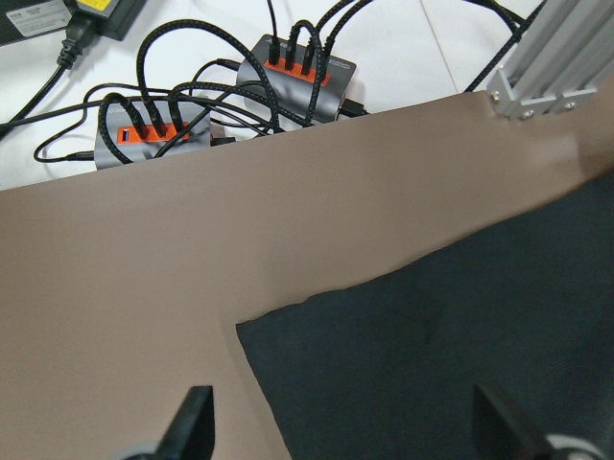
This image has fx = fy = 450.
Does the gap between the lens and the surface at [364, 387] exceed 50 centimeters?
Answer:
nope
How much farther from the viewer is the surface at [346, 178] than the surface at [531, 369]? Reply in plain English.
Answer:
From the camera, the surface at [346, 178] is more distant than the surface at [531, 369] by 4.7 centimeters.
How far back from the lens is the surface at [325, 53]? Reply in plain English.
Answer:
The distance between the lens and the surface at [325, 53] is 37.5 centimeters.
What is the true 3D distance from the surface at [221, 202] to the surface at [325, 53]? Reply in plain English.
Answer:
Between the surface at [221, 202] and the surface at [325, 53], the distance is 16.4 centimeters.
